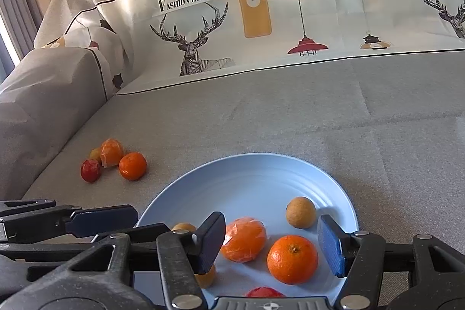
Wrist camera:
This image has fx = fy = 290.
To narrow the gap between the small orange-brown fruit at (300,214) and the plastic-wrapped red fruit at (91,167) by nudging only the plastic-wrapped red fruit at (91,167), which side of the plastic-wrapped red fruit at (91,167) do you touch, left or right, in the camera's view?
Answer: Left.
If this image were rotated 180 degrees, on which side of the plastic-wrapped red fruit at (91,167) would the bare round orange fruit at (292,260) be, left or right?
Answer: Left.
To get the bare round orange fruit at (292,260) sharp after focusing on the plastic-wrapped red fruit at (91,167), would the focus have to move farther out?
Answer: No.
